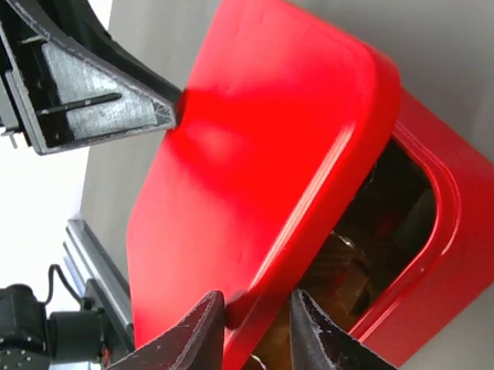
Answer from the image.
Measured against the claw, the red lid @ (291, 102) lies right.
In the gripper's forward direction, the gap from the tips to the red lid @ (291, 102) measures 52 mm.
